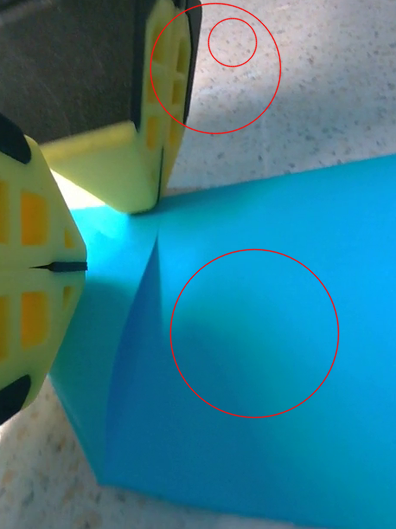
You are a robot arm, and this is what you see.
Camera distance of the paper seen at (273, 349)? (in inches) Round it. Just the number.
3

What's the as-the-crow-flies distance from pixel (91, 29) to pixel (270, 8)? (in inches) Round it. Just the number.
10

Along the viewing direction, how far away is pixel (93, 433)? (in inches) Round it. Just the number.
3

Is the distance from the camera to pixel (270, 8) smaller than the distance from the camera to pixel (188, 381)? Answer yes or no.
no

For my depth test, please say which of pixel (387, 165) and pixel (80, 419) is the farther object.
pixel (387, 165)

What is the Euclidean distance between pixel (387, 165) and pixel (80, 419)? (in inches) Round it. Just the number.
5

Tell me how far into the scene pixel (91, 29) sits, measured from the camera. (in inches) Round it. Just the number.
3

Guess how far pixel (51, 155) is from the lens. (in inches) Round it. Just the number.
4

